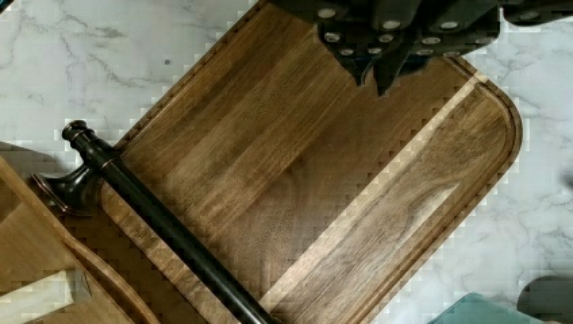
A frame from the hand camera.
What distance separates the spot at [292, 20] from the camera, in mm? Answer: The depth is 462mm.
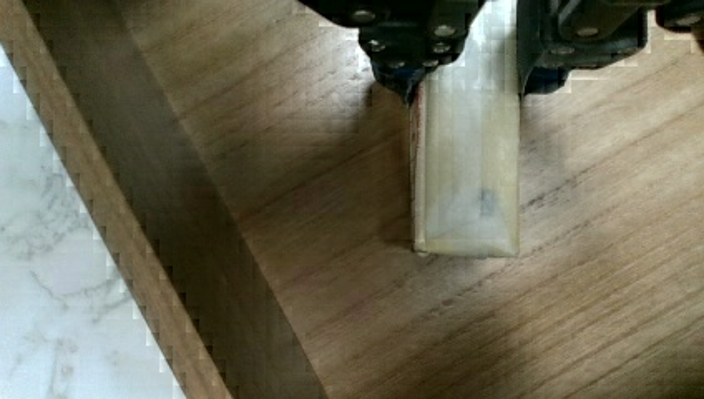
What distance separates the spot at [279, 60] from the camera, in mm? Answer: The depth is 192mm.
